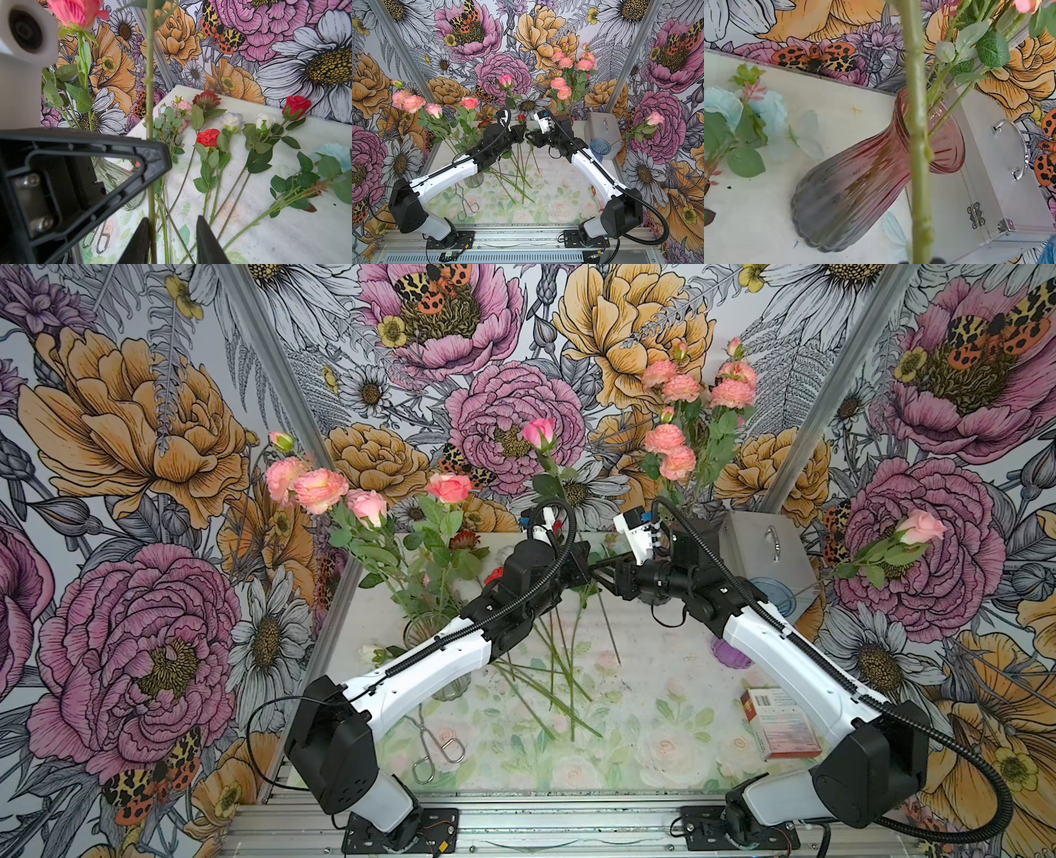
Looking at the pink-grey vase seen at (866, 171) and point (1025, 4), what sits nearer the lens is point (1025, 4).
Point (835, 105) and point (993, 157) sit about 283 millimetres from each other.
The range from the camera to point (835, 105) is 640 millimetres.
Point (825, 205) is at a depth of 438 millimetres.
Seen from the camera, point (993, 157) lies at a depth of 556 millimetres.
